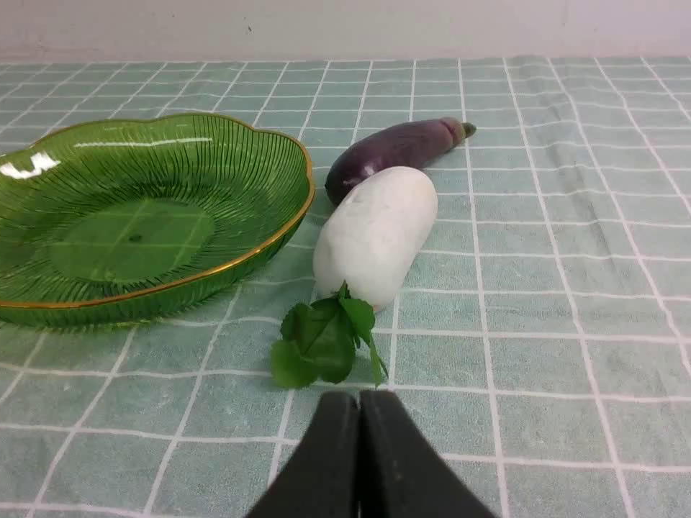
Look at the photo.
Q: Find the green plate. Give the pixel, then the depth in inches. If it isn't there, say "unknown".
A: (115, 309), 13.0 in
